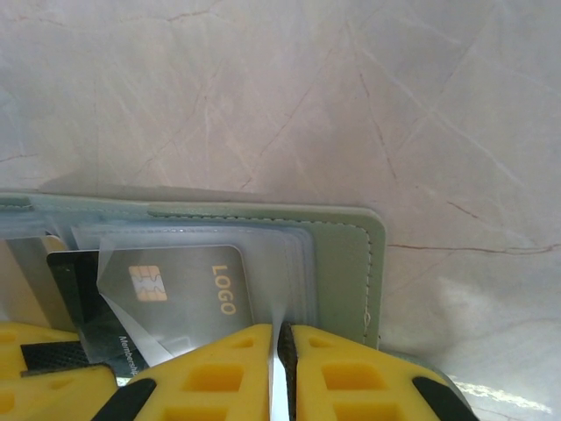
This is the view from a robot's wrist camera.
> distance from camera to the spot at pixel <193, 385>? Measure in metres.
around 0.068 m
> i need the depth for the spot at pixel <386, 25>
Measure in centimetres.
around 6.0 cm
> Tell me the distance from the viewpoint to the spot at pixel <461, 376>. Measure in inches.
around 3.5 in
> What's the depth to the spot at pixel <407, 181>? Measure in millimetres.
around 71 mm
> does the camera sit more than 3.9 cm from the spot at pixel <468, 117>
yep
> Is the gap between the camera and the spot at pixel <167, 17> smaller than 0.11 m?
yep
